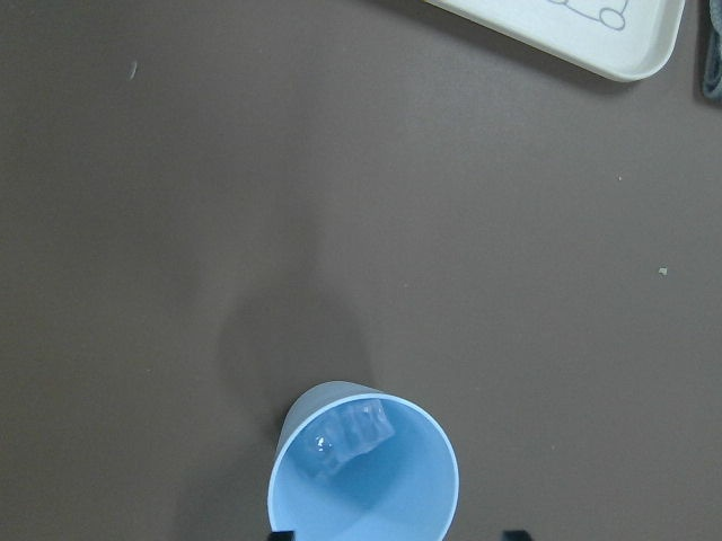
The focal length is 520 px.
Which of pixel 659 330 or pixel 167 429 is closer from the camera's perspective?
pixel 167 429

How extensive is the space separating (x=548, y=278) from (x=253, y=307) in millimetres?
173

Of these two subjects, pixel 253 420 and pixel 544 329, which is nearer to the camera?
pixel 253 420

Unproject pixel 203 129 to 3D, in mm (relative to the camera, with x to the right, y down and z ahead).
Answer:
(-83, -76, 276)

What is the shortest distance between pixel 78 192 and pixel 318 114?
0.426ft

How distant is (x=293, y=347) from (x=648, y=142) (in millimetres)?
252

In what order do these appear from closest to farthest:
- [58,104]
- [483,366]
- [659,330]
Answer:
1. [58,104]
2. [483,366]
3. [659,330]

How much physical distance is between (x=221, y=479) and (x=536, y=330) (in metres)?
0.195

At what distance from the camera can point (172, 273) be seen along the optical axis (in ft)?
0.889

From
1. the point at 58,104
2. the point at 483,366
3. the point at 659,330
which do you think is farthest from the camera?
the point at 659,330

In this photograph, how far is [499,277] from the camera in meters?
0.307

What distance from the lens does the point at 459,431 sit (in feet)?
0.984

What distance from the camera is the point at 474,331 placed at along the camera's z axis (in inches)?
11.94

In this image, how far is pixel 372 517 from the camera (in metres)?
0.254

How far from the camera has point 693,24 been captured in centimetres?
33.6

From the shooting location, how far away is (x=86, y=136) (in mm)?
264

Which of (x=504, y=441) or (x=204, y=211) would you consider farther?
(x=504, y=441)

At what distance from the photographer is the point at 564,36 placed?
12.41 inches

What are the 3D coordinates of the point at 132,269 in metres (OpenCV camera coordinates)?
(-0.117, -0.002, 0.267)

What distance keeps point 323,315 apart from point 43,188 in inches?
6.06

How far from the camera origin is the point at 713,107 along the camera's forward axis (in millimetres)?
339

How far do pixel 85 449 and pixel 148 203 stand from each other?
0.127 meters

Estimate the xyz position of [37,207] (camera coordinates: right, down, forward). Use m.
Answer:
(-0.160, -0.033, 0.259)
